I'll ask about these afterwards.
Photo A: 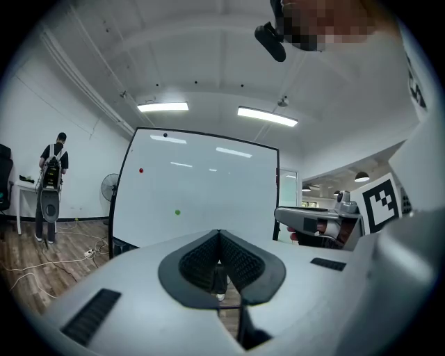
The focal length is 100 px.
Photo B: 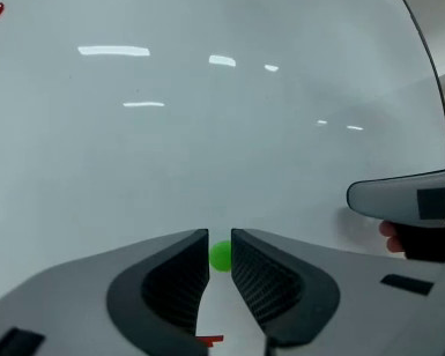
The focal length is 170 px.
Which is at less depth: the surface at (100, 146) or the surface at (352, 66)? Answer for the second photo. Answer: That's the surface at (100, 146).
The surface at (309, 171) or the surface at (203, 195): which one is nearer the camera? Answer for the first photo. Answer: The surface at (203, 195) is nearer.
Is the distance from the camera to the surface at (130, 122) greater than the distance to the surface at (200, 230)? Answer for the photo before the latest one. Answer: Yes
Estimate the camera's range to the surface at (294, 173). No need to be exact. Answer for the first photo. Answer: That's 3.3 m.
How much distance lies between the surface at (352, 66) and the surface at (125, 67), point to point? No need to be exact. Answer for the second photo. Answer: Straight line: 0.3 m.
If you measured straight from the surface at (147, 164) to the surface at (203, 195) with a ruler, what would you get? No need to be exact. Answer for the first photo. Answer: ~0.4 m
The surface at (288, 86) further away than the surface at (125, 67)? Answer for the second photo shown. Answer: Yes
